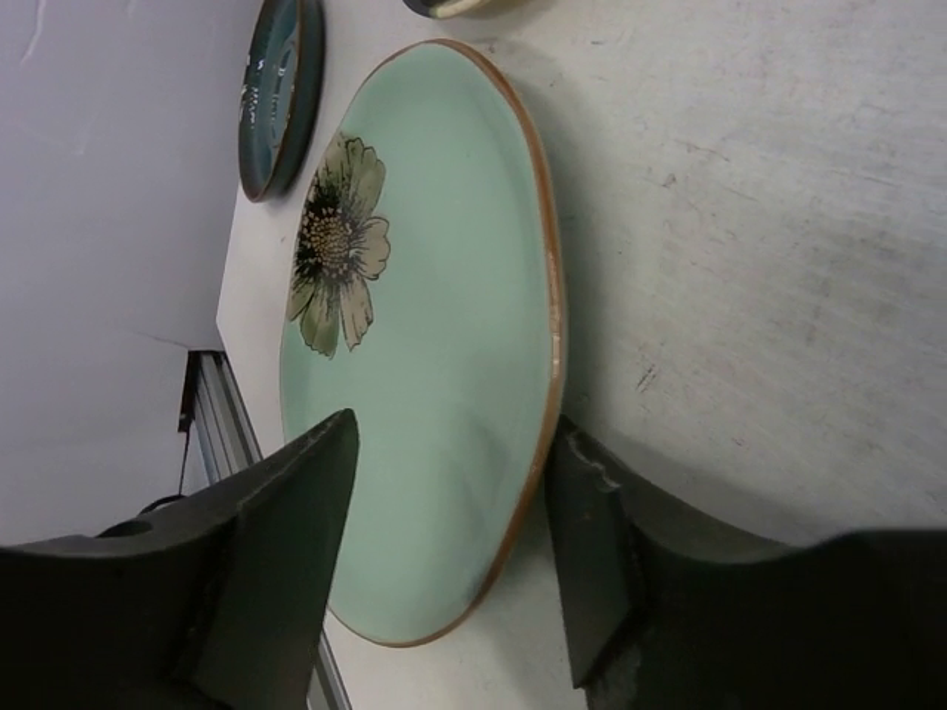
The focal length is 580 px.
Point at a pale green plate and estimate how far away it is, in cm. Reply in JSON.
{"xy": [429, 342], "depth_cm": 19.5}
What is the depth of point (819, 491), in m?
0.100
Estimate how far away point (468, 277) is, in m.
0.177
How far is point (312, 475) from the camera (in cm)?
10.9
